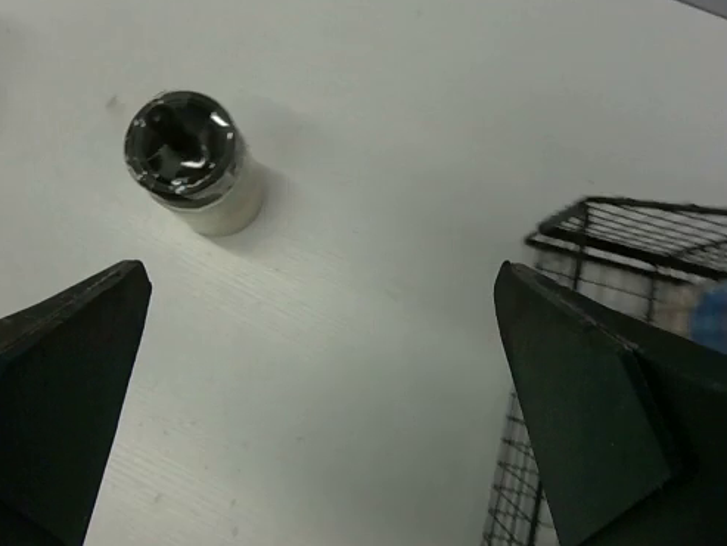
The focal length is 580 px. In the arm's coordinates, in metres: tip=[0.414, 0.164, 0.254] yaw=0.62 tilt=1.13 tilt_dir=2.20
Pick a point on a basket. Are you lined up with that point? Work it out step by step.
Basket: pixel (654, 236)
Spot straight below the gripper: (330, 321)
Gap right in the image: about 0.221 m
Gap up in the image: about 0.055 m
Image right, in the arm's axes = (cos(yaw), sin(yaw)) = (cos(0.62), sin(0.62)) = (0.814, 0.581)
Image up, in the arm's axes = (-sin(yaw), cos(yaw)) = (-0.581, 0.814)
Move = gap right * image right + gap up * image up = 0.221 * (0.814, 0.581) + 0.055 * (-0.581, 0.814) = (0.148, 0.173) m
Goal = tip + move = (0.414, 0.164) + (0.148, 0.173) = (0.562, 0.337) m
Length of the move = sqrt(0.148^2 + 0.173^2) = 0.228 m
Lined up (within 0.02 m)? 0.228 >= 0.02, so no
